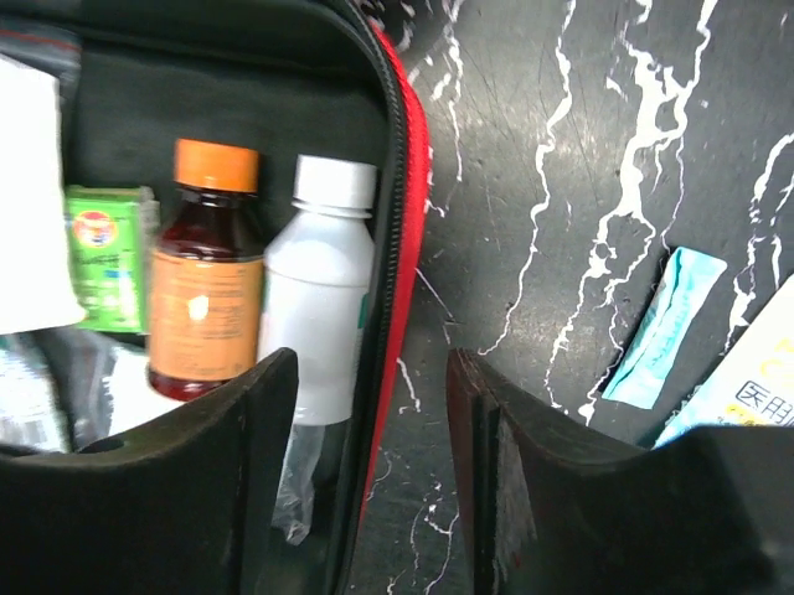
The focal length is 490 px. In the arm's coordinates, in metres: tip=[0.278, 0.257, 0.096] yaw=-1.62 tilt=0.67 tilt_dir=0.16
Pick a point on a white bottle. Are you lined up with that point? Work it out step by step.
White bottle: pixel (318, 260)
Going straight down, the gripper lands at: (371, 356)
Offset right in the picture ≈ -0.024 m
Offset up in the picture ≈ 0.025 m
Picture right, in the arm's axes = (cos(yaw), sin(yaw)) = (cos(-1.62), sin(-1.62)) = (-0.049, -0.999)
Picture up, in the arm's axes = (-sin(yaw), cos(yaw)) = (0.999, -0.049)
Move = offset right · picture right + offset up · picture up = -0.024 · (-0.049, -0.999) + 0.025 · (0.999, -0.049) = (0.026, 0.023) m
Target = tip + move = (0.278, 0.257) + (0.026, 0.023) = (0.304, 0.280) m
Distance to move = √(0.026² + 0.023²) = 0.035 m
Lined up (within 0.02 m)? 0.035 ≥ 0.02, so no
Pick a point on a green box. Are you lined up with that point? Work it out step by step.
Green box: pixel (112, 223)
Going straight down, the gripper lands at: (371, 356)
Offset right in the picture ≈ -0.115 m
Offset up in the picture ≈ 0.035 m
Picture right, in the arm's axes = (cos(yaw), sin(yaw)) = (cos(-1.62), sin(-1.62)) = (-0.049, -0.999)
Picture up, in the arm's axes = (-sin(yaw), cos(yaw)) = (0.999, -0.049)
Move = offset right · picture right + offset up · picture up = -0.115 · (-0.049, -0.999) + 0.035 · (0.999, -0.049) = (0.041, 0.113) m
Target = tip + move = (0.278, 0.257) + (0.041, 0.113) = (0.319, 0.370) m
Distance to move = √(0.041² + 0.113²) = 0.120 m
Lined up (within 0.02 m)? 0.120 ≥ 0.02, so no
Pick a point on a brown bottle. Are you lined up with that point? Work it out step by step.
Brown bottle: pixel (205, 298)
Going straight down, the gripper lands at: (371, 356)
Offset right in the picture ≈ -0.067 m
Offset up in the picture ≈ 0.011 m
Picture right, in the arm's axes = (cos(yaw), sin(yaw)) = (cos(-1.62), sin(-1.62)) = (-0.049, -0.999)
Picture up, in the arm's axes = (-sin(yaw), cos(yaw)) = (0.999, -0.049)
Move = offset right · picture right + offset up · picture up = -0.067 · (-0.049, -0.999) + 0.011 · (0.999, -0.049) = (0.014, 0.066) m
Target = tip + move = (0.278, 0.257) + (0.014, 0.066) = (0.292, 0.323) m
Distance to move = √(0.014² + 0.066²) = 0.067 m
Lined up (within 0.02 m)? 0.067 ≥ 0.02, so no
